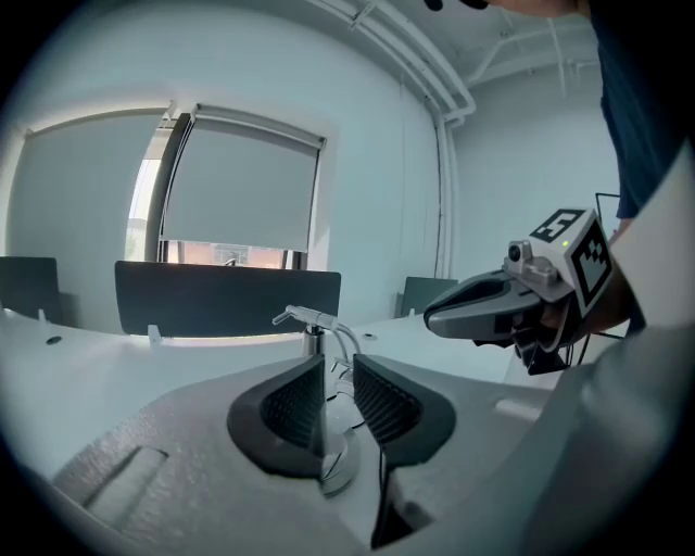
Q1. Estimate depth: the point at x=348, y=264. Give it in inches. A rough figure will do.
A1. 31 in

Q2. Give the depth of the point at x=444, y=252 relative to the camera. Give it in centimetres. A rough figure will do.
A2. 129 cm

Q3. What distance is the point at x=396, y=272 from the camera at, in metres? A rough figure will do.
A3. 1.02 m

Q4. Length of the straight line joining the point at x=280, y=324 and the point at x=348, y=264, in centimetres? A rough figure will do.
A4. 41 cm

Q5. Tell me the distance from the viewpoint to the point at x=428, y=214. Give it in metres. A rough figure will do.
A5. 1.19 m

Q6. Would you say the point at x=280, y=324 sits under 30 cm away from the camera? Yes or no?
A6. no

